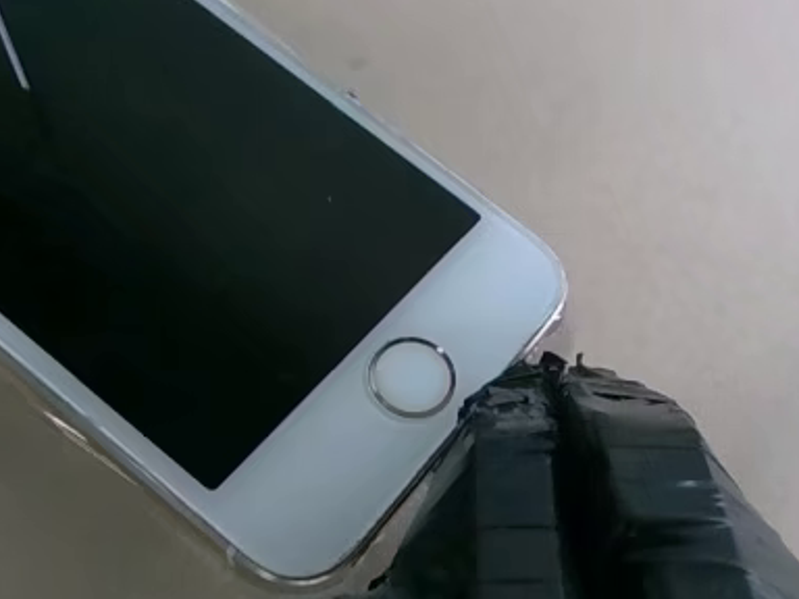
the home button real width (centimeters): 1.1
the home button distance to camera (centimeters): 10.4
